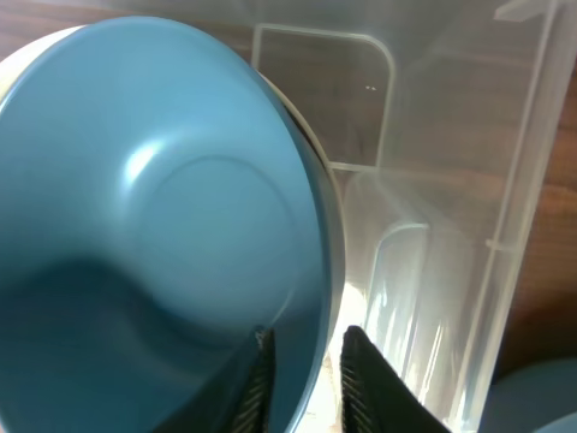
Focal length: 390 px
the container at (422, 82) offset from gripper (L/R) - Right: 0.063 m.
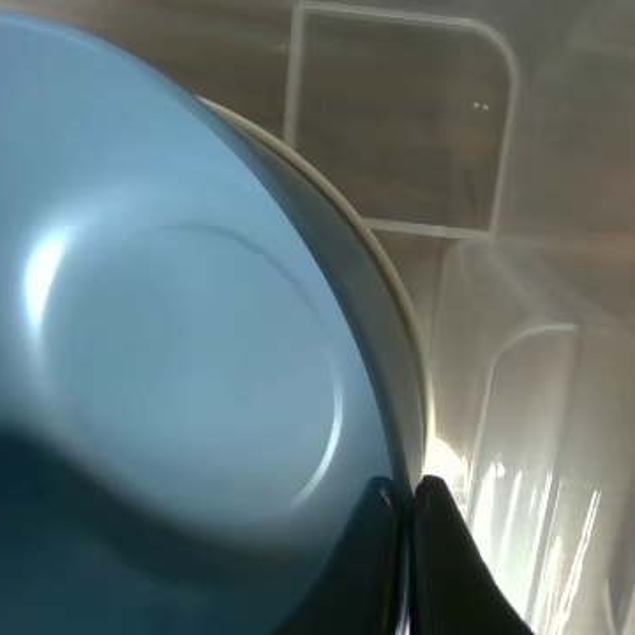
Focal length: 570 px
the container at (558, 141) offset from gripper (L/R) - Right: 0.054 m.
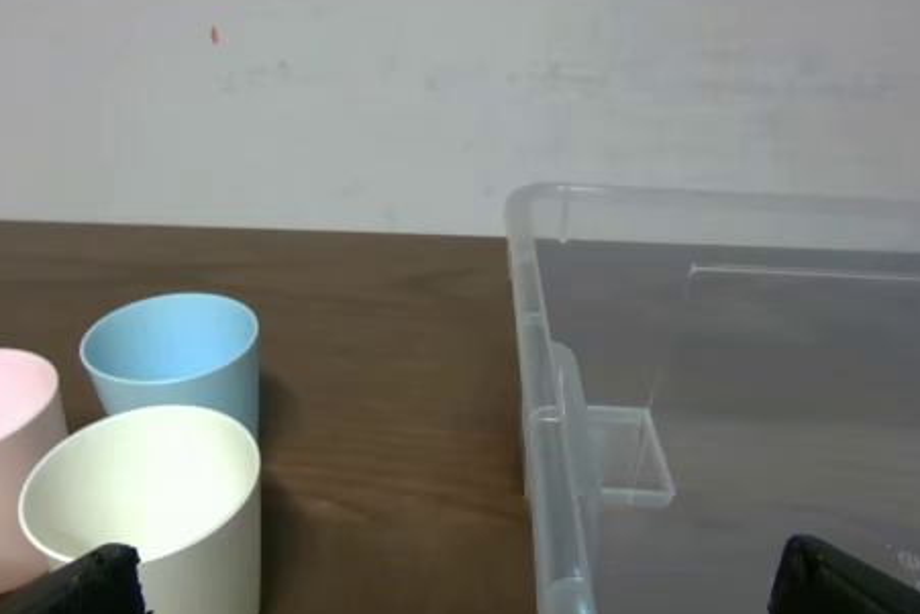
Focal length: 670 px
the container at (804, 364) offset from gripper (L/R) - Right: 0.202 m.
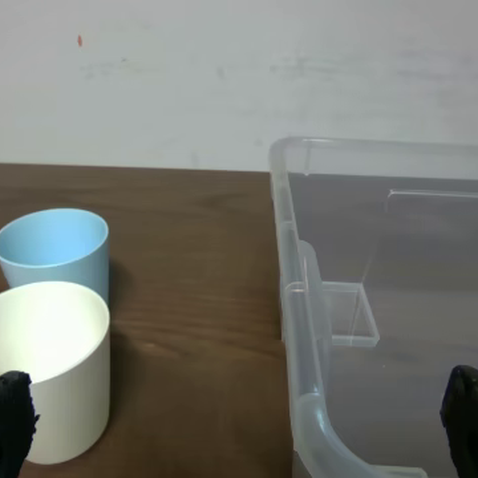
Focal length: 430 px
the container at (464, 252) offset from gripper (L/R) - Right: 0.201 m.
